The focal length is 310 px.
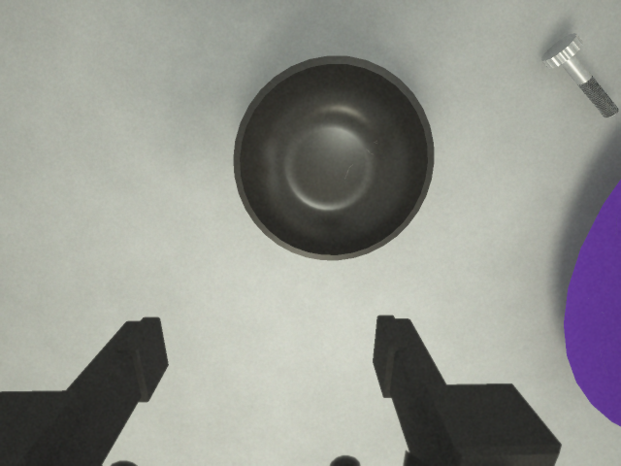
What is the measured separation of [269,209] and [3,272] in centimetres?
16.8

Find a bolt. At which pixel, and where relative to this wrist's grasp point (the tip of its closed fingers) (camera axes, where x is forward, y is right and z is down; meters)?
(579, 73), offset (0.038, 0.138, -0.110)

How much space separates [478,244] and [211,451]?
0.244 m

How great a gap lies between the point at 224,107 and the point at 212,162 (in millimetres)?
29

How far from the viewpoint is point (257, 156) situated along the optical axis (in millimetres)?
150

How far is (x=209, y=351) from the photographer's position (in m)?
0.204

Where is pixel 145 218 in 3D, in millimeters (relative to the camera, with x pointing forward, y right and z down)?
(173, -93, -8)

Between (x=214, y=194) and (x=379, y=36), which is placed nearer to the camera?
(x=379, y=36)

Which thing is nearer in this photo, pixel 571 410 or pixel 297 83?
pixel 297 83

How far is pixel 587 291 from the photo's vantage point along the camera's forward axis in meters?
0.172

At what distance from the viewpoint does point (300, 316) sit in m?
0.195

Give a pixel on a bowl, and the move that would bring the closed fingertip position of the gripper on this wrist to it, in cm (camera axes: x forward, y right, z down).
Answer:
(334,157), offset (5.5, 2.6, -7.6)

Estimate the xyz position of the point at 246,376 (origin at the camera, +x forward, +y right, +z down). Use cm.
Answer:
(21.1, -4.4, 9.8)

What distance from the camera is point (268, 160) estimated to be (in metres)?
0.155

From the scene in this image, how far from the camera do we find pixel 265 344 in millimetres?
202

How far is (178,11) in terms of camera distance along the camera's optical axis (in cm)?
14.1

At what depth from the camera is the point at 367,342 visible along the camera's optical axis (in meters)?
0.203

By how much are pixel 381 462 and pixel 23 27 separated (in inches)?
13.68

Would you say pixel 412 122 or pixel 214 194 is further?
pixel 214 194
